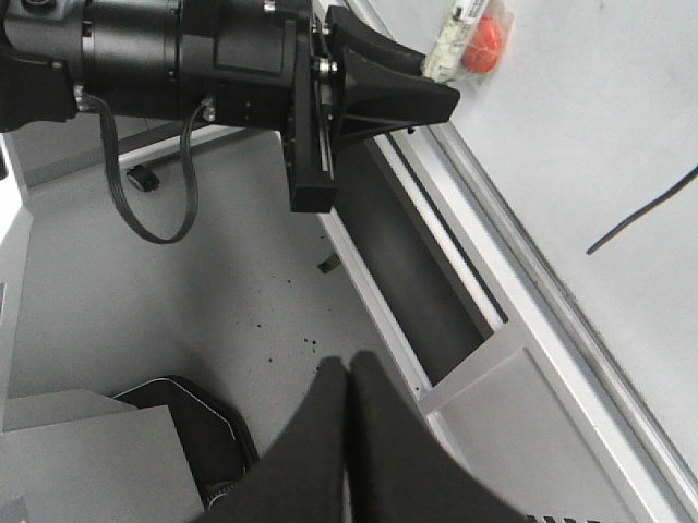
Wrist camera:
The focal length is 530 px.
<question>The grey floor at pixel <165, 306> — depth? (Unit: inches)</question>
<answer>I'd say 47.7 in.</answer>
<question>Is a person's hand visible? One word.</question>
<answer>No</answer>
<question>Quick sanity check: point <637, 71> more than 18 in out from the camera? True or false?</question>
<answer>false</answer>
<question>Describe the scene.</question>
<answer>A black robotic gripper reaches in from the upper left and holds a pale object in a clear wrapper with a red, round part. Below it are a grey surface, long metallic rails and a dark recess, with a pale surface on the right. A blurry dark shape, likely part of the camera's own gripper, rises from the bottom edge.</answer>
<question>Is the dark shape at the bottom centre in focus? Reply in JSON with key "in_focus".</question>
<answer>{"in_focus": false}</answer>
